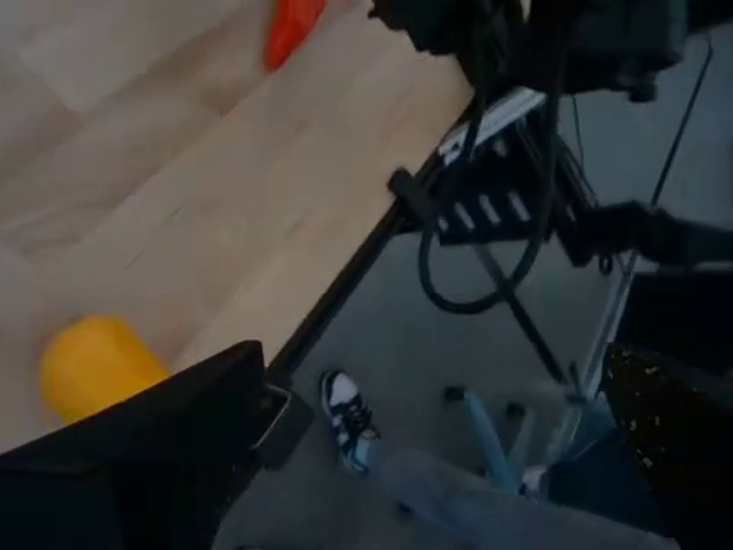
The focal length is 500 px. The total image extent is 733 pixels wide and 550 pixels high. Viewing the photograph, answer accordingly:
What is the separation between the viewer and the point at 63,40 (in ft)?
0.994

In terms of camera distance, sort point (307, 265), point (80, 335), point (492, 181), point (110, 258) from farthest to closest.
point (492, 181)
point (307, 265)
point (110, 258)
point (80, 335)

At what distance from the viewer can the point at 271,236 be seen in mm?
387

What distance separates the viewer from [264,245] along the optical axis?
1.259ft

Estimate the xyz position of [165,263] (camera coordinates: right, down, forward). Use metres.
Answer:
(-0.133, -0.008, 0.336)

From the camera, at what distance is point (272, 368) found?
15.11 inches

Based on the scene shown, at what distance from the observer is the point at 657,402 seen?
8.6cm

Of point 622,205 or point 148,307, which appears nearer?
point 148,307

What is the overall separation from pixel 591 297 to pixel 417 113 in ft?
7.067

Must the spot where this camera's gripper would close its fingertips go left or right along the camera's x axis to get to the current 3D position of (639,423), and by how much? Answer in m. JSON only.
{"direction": "right", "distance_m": 0.036}

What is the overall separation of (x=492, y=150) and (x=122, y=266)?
0.435m

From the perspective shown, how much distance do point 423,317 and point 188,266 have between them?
1.298 m

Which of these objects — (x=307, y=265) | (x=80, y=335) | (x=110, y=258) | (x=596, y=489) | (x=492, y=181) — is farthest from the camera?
(x=596, y=489)

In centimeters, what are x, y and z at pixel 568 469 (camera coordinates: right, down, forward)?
(56.8, 54.6, 134.4)

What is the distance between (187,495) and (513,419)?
199.7 cm

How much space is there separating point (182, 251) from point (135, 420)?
0.293 m

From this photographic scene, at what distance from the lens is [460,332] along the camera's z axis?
1717mm

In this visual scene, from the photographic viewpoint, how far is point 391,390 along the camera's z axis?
1.500 meters

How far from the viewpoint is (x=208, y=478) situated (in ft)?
0.268

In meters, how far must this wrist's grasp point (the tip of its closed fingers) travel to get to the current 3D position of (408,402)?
1.492

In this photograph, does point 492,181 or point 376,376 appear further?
point 376,376

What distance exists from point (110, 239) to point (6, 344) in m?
0.080

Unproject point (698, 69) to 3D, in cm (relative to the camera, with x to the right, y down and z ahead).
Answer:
(269.0, -166.5, 383.3)

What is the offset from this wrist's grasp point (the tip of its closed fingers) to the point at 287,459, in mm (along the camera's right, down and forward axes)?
(-68, 102, 221)

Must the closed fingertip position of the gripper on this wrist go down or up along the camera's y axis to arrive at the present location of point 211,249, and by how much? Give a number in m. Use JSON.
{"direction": "up", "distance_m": 0.038}

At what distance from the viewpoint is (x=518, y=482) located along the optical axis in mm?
1663

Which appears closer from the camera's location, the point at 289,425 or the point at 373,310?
the point at 289,425
